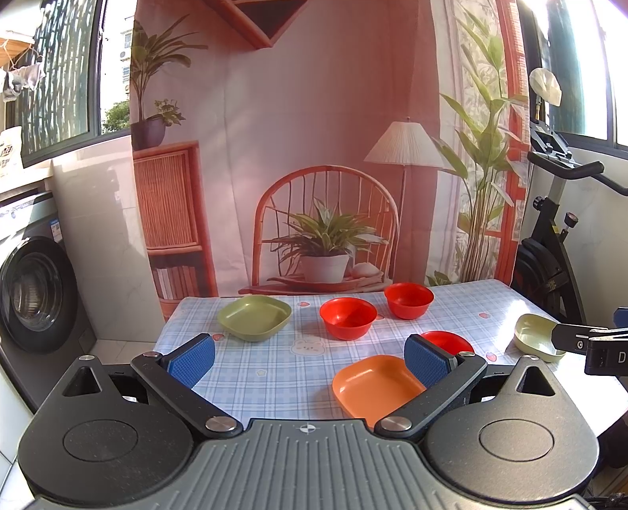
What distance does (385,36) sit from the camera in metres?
0.628

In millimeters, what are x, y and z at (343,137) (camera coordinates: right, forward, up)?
(77, 728, 306)

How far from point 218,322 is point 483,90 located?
3.257ft

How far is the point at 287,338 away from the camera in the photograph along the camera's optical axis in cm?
59.5

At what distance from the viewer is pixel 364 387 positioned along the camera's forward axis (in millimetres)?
455

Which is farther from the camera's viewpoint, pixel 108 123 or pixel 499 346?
pixel 108 123

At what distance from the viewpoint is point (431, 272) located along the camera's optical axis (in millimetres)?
918

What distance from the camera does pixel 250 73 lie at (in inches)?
25.35

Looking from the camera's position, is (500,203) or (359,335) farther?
(500,203)

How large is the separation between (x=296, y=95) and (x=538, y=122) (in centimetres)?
95.8

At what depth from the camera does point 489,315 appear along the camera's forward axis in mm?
630

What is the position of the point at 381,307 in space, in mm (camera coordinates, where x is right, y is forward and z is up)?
(165, 701, -126)

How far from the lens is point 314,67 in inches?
25.73

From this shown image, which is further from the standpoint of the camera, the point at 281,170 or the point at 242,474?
the point at 281,170

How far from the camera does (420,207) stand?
0.826 metres

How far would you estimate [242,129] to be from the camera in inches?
27.49

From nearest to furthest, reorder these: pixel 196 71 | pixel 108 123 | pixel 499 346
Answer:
pixel 499 346 < pixel 196 71 < pixel 108 123

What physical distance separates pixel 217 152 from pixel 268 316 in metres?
0.433

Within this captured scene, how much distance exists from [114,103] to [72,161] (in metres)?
0.338

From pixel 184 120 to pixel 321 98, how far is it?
0.358m

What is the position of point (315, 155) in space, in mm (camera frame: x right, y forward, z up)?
(6, 741, 258)

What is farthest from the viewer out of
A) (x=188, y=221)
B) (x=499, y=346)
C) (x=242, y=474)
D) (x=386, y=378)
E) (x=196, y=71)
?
(x=188, y=221)

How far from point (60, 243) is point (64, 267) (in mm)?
129
